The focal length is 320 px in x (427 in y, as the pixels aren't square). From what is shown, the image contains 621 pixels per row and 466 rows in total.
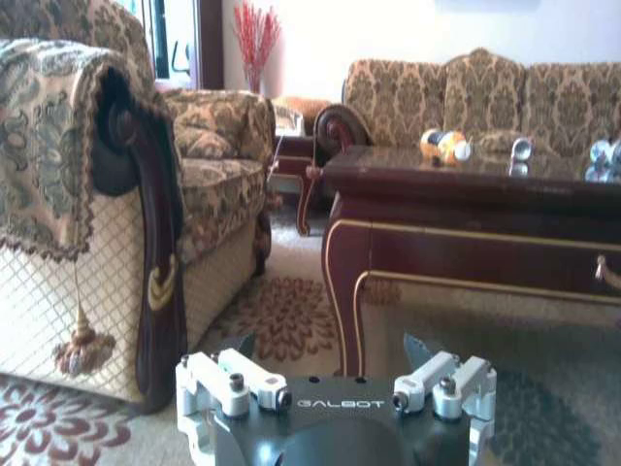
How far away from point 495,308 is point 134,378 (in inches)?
55.09

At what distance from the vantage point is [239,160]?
128.1cm

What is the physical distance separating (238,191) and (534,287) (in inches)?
34.34

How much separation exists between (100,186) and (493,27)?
2.848 meters

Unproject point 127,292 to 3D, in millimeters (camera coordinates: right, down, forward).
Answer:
(-445, 103, 742)

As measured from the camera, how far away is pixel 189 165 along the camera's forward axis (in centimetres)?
102.9

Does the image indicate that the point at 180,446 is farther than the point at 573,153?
No

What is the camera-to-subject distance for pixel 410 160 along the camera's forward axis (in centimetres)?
82.4

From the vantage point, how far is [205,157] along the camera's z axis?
116.5cm

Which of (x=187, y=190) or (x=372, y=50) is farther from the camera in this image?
(x=372, y=50)

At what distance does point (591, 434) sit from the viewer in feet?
2.742

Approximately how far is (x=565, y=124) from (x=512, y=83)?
0.409 metres

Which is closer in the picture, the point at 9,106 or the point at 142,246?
the point at 9,106

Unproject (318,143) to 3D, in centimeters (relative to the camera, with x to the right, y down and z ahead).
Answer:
(3.0, -42.9, 194.2)

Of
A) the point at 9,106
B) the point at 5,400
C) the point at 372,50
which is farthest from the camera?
the point at 372,50

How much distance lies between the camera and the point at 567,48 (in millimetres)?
2388

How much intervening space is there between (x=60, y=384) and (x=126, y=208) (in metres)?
0.458

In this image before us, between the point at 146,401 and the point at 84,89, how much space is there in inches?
22.84

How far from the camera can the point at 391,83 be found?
235.6cm

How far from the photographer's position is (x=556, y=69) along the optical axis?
2187 mm

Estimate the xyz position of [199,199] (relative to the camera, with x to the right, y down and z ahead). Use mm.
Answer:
(-327, -76, 890)

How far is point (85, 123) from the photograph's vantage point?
20.75 inches

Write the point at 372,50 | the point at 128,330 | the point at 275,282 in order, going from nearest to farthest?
the point at 128,330 < the point at 275,282 < the point at 372,50
